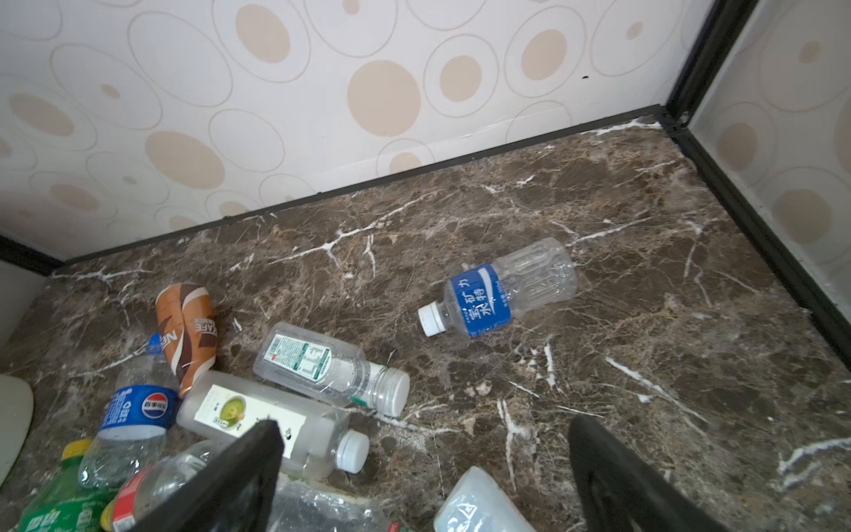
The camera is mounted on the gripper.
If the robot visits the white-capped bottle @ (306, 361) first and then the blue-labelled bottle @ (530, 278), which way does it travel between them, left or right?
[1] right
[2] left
1
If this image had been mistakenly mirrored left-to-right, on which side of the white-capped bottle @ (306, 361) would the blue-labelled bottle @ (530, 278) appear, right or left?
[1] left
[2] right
1
